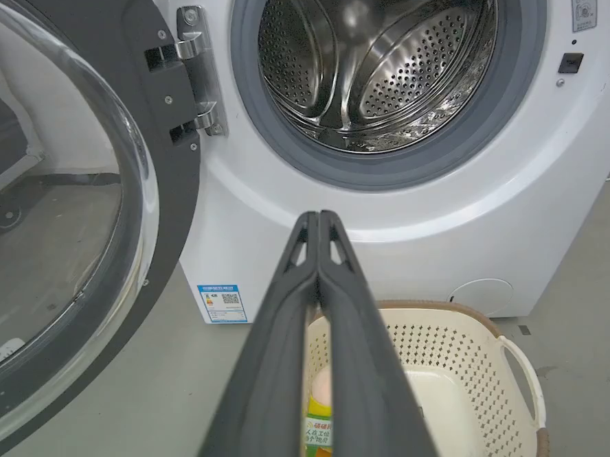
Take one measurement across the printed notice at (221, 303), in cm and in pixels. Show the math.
Actual size ~ 6.8 cm
Opposite edges: (203, 303), (242, 303)
Size in pixels = 242 - 203 = 39 px
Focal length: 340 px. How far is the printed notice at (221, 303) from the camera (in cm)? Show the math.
Depth = focal length * actual size / size in pixels = 340 * 6.8 / 39 = 59.3 cm
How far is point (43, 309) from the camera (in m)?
0.285
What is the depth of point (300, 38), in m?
0.670
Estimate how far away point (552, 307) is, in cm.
65.8
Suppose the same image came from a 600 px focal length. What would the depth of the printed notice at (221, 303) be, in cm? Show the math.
Depth = focal length * actual size / size in pixels = 600 * 6.8 / 39 = 104.6 cm
